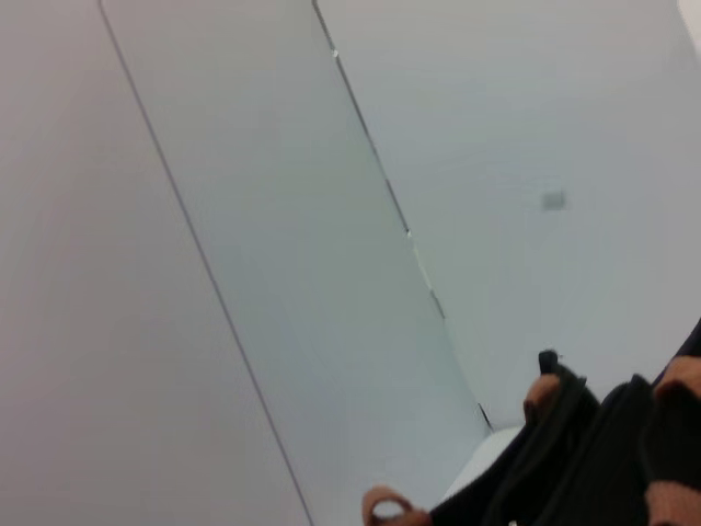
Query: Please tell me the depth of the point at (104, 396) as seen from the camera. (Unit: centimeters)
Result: The camera is 45.9 centimeters from the point at (104, 396).
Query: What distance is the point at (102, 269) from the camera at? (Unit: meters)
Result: It's 0.479 meters away.
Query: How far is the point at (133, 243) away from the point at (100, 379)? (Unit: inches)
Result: Estimated: 4.1 inches.
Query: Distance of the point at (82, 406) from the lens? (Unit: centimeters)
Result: About 44.5 centimeters from the camera.
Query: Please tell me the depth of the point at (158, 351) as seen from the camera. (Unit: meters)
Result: Around 0.501 meters.
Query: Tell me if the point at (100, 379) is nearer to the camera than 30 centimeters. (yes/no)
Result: No
